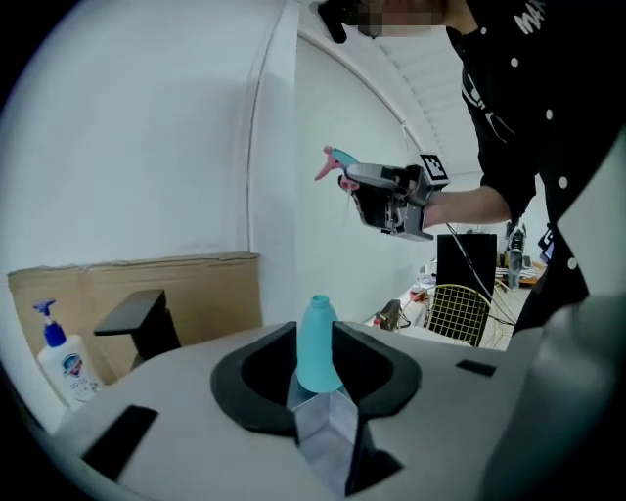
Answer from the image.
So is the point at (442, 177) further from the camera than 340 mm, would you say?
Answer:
nope
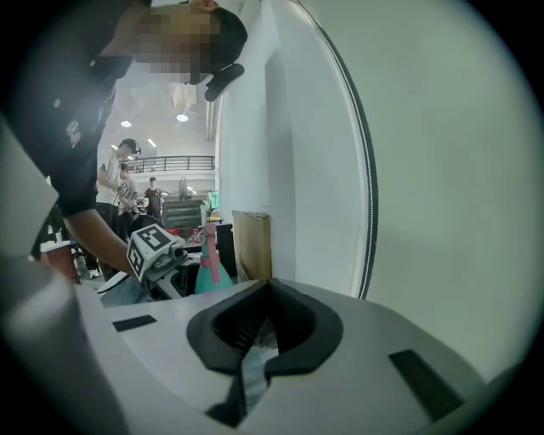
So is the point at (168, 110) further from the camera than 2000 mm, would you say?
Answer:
yep
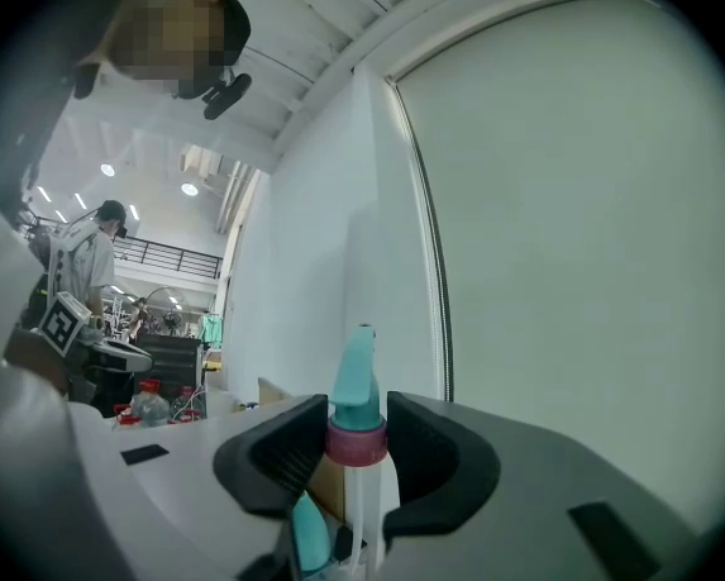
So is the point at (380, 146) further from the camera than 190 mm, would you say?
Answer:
yep
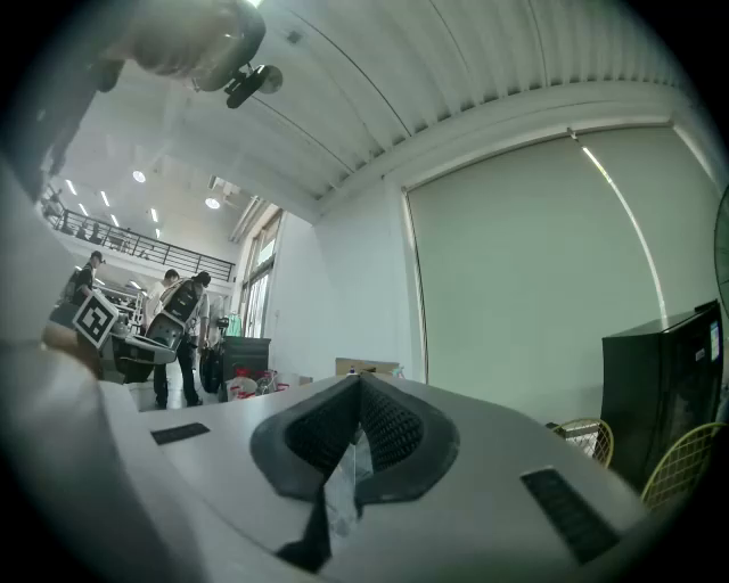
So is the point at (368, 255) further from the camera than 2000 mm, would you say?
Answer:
nope
